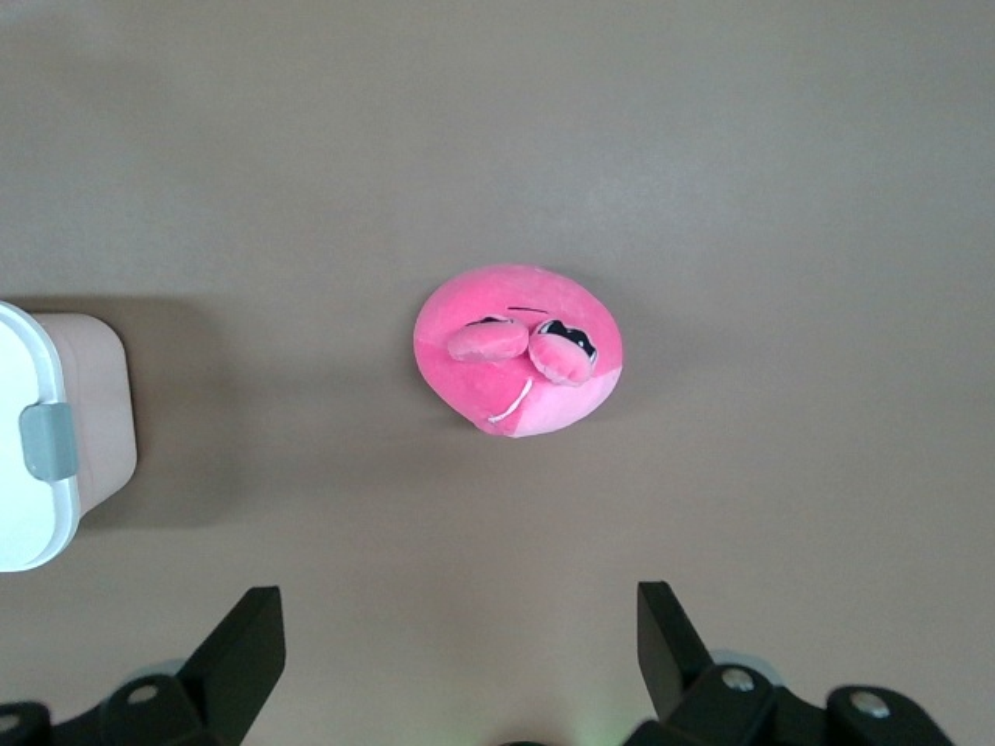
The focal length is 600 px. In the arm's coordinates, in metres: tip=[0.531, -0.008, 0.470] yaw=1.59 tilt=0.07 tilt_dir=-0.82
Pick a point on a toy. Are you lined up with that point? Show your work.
Toy: pixel (516, 345)
Spot straight below the gripper: (504, 383)
Gap right in the picture ~ 0.011 m
Gap up in the picture ~ 0.036 m
Picture right, in the arm's axes = (cos(yaw), sin(yaw)) = (cos(1.59), sin(1.59)) = (-0.019, 1.000)
Picture up, in the arm's axes = (-sin(yaw), cos(yaw)) = (-1.000, -0.019)
Move = gap right * picture right + gap up * picture up = 0.011 * (-0.019, 1.000) + 0.036 * (-1.000, -0.019) = (-0.036, 0.010) m
Target = tip + move = (0.531, -0.008) + (-0.036, 0.010) = (0.495, 0.002) m
Distance to move = sqrt((-0.036)**2 + 0.010**2) = 0.037 m
Lined up (within 0.02 m)? 0.037 >= 0.02, so no
